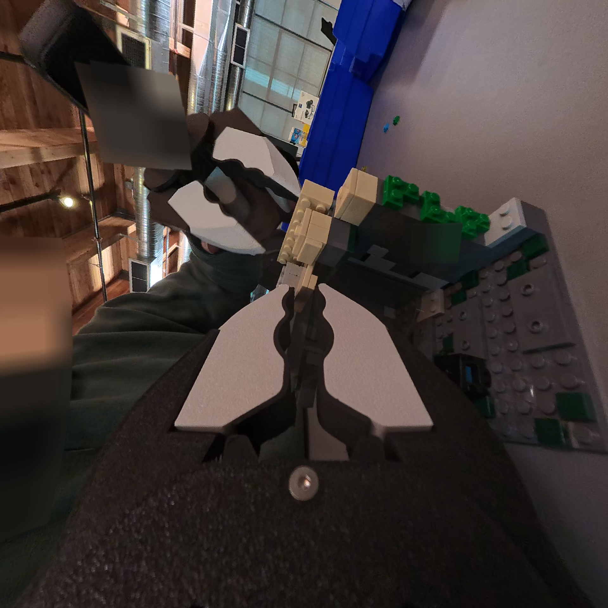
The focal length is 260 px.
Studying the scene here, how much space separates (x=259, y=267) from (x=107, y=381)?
9.53 inches

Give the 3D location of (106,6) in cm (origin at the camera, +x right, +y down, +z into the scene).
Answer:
(-204.9, -308.4, 264.7)

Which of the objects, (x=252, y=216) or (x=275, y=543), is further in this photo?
(x=252, y=216)

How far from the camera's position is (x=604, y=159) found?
0.10 meters

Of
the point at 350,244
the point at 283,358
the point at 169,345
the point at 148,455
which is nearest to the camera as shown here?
the point at 148,455

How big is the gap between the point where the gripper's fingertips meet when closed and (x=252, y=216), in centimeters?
12.3

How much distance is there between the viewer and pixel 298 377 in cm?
13.9

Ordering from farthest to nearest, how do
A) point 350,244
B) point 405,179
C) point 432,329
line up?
point 405,179
point 432,329
point 350,244

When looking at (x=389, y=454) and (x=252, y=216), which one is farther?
(x=252, y=216)

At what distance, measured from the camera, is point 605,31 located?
11.1 cm

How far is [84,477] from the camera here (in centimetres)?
25.4

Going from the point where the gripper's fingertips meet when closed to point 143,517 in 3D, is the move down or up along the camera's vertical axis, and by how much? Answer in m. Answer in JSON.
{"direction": "down", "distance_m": 0.046}

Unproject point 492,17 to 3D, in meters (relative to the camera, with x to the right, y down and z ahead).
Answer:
(0.145, -0.220, 0.196)

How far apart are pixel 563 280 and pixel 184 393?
13.8 cm

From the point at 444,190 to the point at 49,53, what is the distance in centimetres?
25.3

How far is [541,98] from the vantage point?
0.433 feet

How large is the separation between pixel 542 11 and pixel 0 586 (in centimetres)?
53.9

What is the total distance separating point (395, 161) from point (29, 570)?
0.51 metres

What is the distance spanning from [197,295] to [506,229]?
1.315 feet

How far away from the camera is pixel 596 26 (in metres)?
0.12

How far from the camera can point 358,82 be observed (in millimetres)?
515

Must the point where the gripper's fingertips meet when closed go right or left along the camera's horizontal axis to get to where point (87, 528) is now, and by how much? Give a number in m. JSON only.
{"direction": "left", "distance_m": 0.040}

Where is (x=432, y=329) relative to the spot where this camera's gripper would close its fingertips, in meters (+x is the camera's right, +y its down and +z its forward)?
(0.074, 0.023, 0.004)

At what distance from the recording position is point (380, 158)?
361mm

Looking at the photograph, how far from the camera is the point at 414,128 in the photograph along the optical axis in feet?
0.91

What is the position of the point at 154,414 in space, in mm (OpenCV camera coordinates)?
(-39, 28, 66)

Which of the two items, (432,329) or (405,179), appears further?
(405,179)
